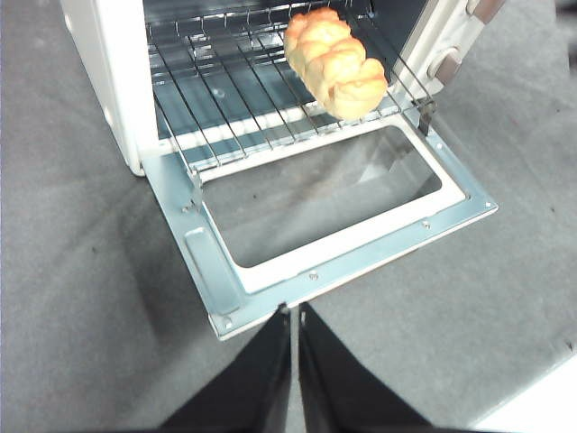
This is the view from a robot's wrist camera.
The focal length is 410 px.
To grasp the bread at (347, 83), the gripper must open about 5.8cm.
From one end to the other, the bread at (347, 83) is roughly 11.2cm.
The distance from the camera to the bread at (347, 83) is 34.3cm.
